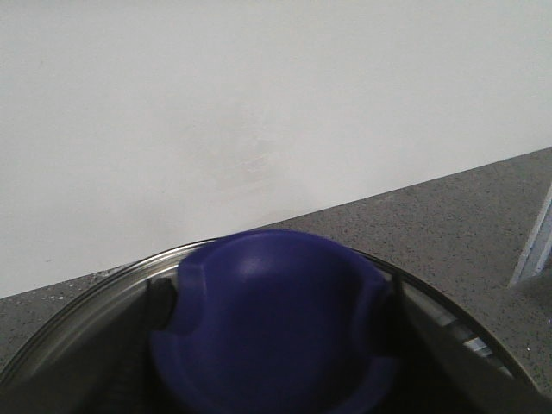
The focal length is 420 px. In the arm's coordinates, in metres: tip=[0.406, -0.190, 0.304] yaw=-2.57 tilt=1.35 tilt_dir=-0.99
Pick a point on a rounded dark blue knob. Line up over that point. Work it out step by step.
Rounded dark blue knob: pixel (272, 323)
Going straight down, the gripper lands at: (275, 310)
Offset right in the picture: about -0.001 m
Offset up in the picture: about -0.003 m
Picture right, in the arm's axes = (cos(yaw), sin(yaw)) = (cos(-2.57), sin(-2.57)) = (-0.841, -0.541)
Picture up, in the arm's axes = (-sin(yaw), cos(yaw)) = (0.541, -0.841)
Move = offset right * picture right + offset up * picture up = -0.001 * (-0.841, -0.541) + (-0.003) * (0.541, -0.841) = (-0.001, 0.003) m
New position = tip + move = (0.406, -0.190) + (-0.001, 0.003) = (0.405, -0.187) m
Length of the move = sqrt((-0.001)^2 + 0.003^2) = 0.003 m
Lined up before moving (within 0.02 m)? 0.003 < 0.02, so yes
